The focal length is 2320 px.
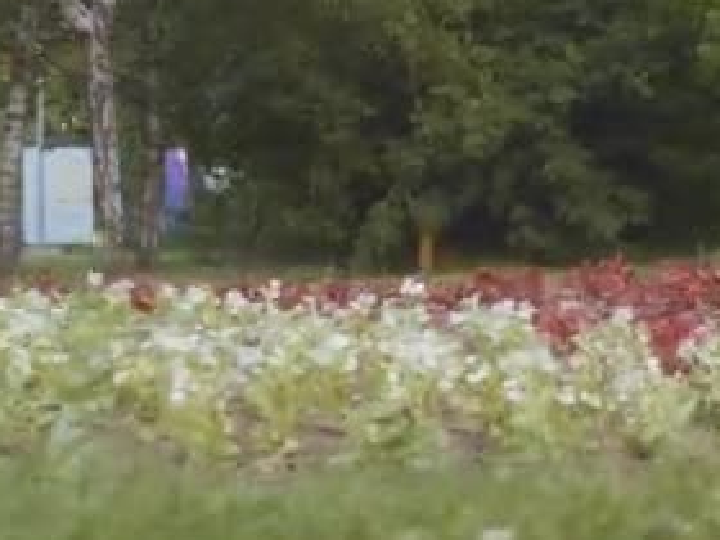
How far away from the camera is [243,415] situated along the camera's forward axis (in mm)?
8250

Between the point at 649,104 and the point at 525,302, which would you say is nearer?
the point at 525,302

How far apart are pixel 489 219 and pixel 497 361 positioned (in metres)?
27.3

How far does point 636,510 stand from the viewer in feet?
16.4

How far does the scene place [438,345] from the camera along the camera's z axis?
8859 mm

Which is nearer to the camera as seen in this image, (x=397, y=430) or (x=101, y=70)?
(x=397, y=430)

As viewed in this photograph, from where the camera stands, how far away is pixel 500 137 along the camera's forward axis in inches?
1301

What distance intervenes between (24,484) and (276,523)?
2.48 ft

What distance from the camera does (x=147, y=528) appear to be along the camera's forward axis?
4927mm

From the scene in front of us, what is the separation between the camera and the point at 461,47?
33501mm

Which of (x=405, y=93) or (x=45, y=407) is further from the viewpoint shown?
(x=405, y=93)

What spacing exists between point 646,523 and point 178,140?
33.6m

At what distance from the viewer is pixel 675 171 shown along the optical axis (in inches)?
1413

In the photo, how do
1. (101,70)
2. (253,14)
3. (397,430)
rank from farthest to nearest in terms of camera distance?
1. (253,14)
2. (101,70)
3. (397,430)

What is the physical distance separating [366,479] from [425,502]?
855mm

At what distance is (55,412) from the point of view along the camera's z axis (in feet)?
26.1

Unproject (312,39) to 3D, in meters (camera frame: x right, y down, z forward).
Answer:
(-0.67, -3.26, 32.83)

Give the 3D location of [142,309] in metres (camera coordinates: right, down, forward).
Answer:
(-1.08, 0.20, 11.62)

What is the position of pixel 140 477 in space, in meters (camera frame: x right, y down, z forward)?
(-0.53, 0.50, 5.60)

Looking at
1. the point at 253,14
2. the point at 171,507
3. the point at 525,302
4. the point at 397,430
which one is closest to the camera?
the point at 171,507

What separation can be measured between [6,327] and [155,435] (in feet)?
7.80

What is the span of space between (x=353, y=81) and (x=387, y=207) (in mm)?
1971

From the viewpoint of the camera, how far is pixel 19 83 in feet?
73.9
